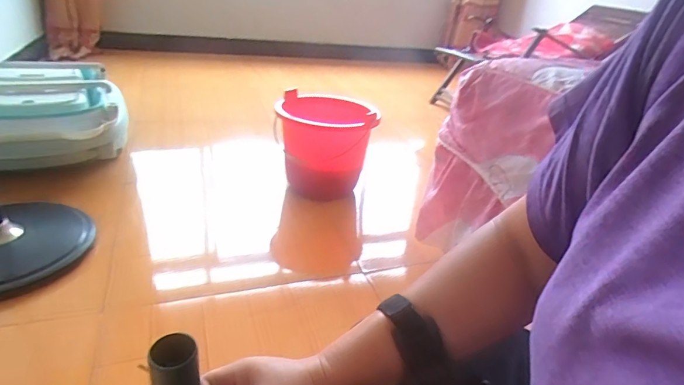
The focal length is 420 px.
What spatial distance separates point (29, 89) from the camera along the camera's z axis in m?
1.283

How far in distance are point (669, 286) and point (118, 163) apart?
1.588 m

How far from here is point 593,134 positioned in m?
0.252

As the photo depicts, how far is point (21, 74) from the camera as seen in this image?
1.351 m

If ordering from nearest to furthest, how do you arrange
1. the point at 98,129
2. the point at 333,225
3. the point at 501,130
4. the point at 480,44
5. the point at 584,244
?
the point at 584,244, the point at 501,130, the point at 98,129, the point at 333,225, the point at 480,44

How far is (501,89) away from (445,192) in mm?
280

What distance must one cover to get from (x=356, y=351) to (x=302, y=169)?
0.976m

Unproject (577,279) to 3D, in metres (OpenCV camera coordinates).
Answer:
(0.127, 0.047, 0.226)

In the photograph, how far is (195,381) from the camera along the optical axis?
28.0 centimetres

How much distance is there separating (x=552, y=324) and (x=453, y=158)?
79.5 centimetres

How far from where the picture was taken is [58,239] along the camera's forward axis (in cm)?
105.0

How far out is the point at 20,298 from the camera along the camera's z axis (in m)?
0.889

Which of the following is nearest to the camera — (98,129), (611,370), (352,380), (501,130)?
(611,370)

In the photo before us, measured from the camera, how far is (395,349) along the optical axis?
0.348 meters

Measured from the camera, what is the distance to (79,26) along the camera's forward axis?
238.0 cm

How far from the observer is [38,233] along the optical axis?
40.39 inches

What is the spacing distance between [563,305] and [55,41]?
2.901 meters

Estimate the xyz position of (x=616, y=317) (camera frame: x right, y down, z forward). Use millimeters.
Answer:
(120, 55, 185)

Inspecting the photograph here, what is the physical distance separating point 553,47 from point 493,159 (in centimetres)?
203.2

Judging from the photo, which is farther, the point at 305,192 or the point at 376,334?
the point at 305,192

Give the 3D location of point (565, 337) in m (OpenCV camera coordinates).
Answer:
(0.116, 0.075, 0.218)

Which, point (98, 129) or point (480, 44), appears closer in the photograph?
point (98, 129)

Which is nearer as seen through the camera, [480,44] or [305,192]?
[305,192]
